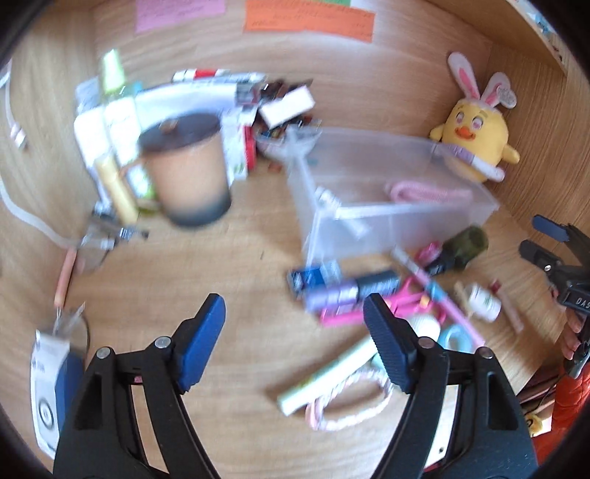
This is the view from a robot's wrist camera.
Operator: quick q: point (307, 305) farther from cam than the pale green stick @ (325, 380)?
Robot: Yes.
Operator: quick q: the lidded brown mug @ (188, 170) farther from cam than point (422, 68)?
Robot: No.
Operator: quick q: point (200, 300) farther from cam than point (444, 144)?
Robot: No.
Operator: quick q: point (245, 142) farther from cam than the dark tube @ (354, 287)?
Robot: Yes.
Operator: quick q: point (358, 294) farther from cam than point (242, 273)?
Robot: No.
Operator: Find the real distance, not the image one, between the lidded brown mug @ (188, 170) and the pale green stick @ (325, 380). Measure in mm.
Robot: The lidded brown mug @ (188, 170) and the pale green stick @ (325, 380) sit about 210 mm from each other.
